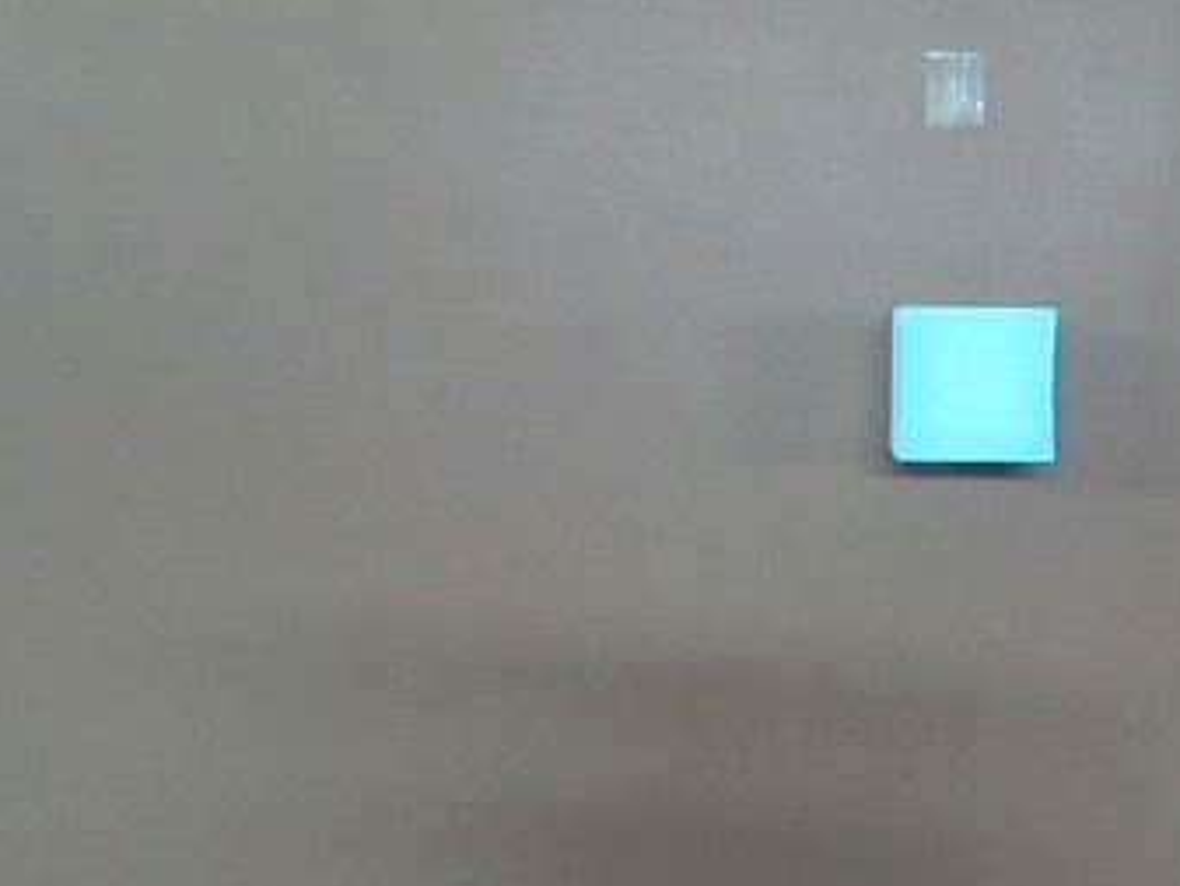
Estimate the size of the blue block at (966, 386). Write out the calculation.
Actual span ≈ 6.5 cm
Endpoints: (891, 386), (1055, 386)
Span in pixels = 1055 − 891 = 164 px
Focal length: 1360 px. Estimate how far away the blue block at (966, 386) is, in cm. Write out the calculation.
Depth = focal length × actual span / span in pixels = 1360 × 6.5 / 164 = 53.9 cm
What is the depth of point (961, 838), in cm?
60.9
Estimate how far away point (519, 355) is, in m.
0.589
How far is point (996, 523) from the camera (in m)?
0.594
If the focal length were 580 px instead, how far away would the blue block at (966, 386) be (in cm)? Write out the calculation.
Depth = focal length × actual span / span in pixels = 580 × 6.5 / 164 = 23.0 cm
